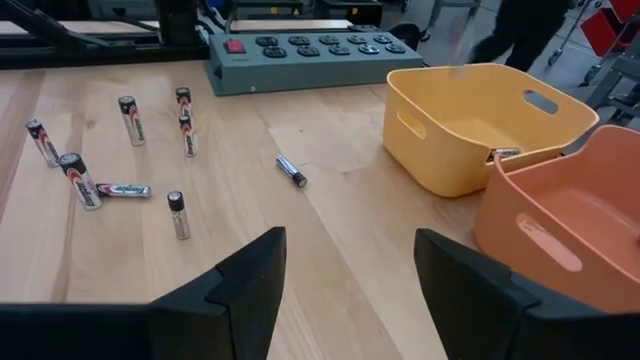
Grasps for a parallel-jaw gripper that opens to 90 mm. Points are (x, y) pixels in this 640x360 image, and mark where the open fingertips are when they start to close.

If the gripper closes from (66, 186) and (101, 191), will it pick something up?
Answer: Yes

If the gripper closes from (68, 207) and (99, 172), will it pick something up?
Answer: Yes

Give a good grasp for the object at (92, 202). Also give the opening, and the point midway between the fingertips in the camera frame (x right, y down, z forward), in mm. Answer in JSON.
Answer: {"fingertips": [[69, 204], [96, 175]], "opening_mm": 33, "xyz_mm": [-185, 6, 250]}

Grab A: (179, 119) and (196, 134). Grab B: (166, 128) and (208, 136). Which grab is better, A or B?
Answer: B

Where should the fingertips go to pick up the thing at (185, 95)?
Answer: [[169, 127], [204, 125]]

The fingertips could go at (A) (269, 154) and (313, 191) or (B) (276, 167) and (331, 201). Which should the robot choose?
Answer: A

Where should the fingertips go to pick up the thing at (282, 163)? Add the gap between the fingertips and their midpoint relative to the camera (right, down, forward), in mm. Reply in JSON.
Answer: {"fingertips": [[276, 178], [302, 167]], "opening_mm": 32, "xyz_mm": [-31, -9, 319]}

